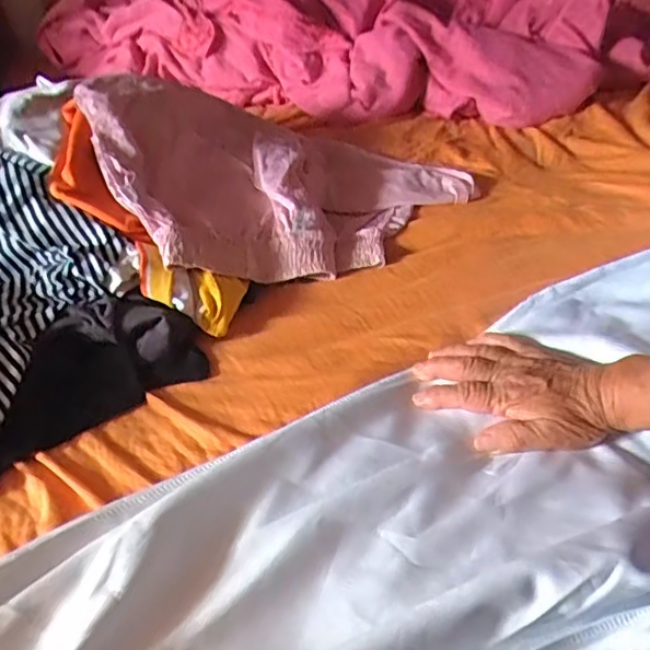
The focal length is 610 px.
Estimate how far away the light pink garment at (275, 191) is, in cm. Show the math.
Opposite edges: (79, 83), (462, 201)
True span ≈ 44.9 cm
Span in the image = sqrt((462 - 79)^2 + (201 - 83)^2) = 401 px
Depth = focal length * true span / span in the image = 610 * 44.9 / 401 = 68.3 cm
